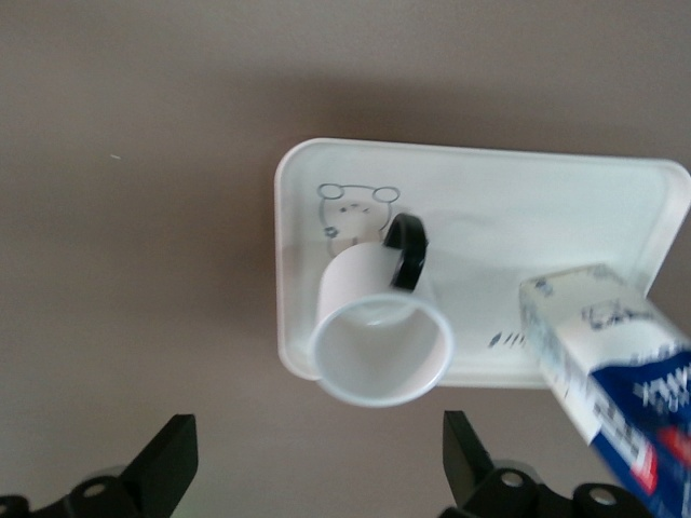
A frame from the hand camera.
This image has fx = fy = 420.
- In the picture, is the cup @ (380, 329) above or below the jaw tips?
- Above.
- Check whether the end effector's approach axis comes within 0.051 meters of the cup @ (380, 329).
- Yes.
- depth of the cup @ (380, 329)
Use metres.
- 0.369 meters.
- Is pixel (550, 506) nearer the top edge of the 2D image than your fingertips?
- No.
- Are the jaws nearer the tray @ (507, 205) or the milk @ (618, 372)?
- The milk.
